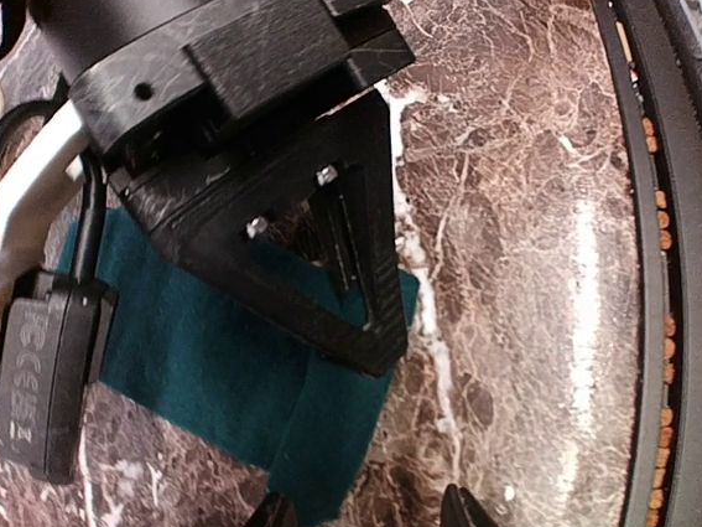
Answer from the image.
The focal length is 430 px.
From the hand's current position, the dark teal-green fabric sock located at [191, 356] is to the left.
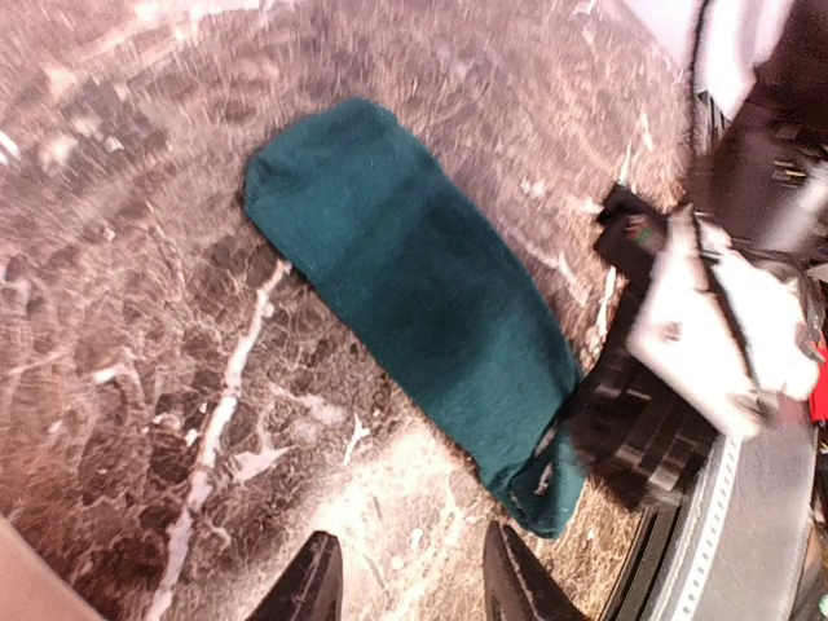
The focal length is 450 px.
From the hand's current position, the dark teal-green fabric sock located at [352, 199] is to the left.
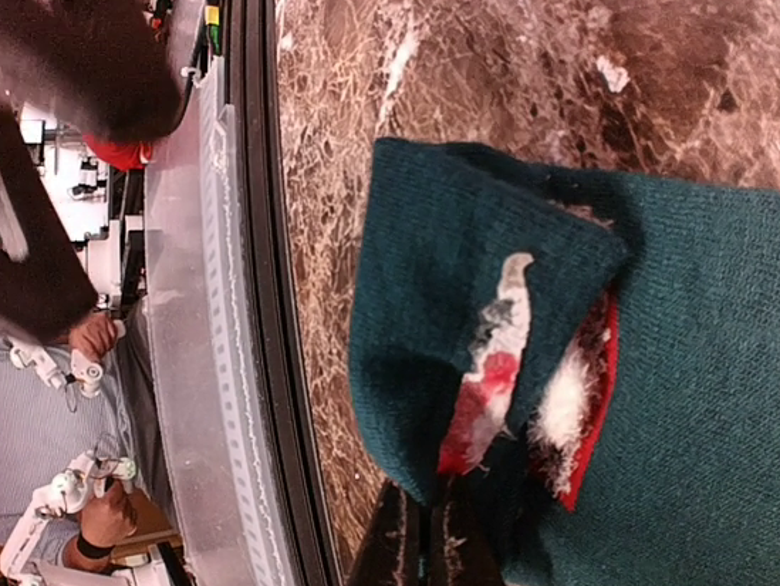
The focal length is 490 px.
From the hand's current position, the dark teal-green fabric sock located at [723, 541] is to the right.
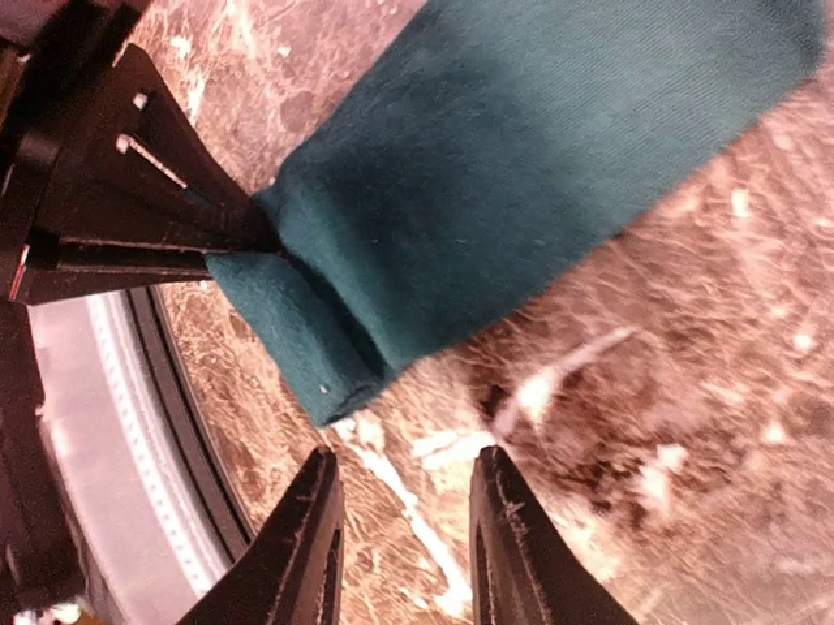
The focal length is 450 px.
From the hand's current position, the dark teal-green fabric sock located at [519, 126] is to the right.
